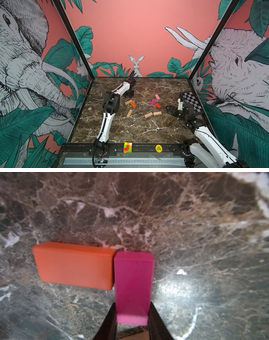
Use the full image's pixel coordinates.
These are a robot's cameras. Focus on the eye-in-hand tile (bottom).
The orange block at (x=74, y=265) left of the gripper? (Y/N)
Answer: Y.
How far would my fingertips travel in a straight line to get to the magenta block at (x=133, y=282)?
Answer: Approximately 38 millimetres.
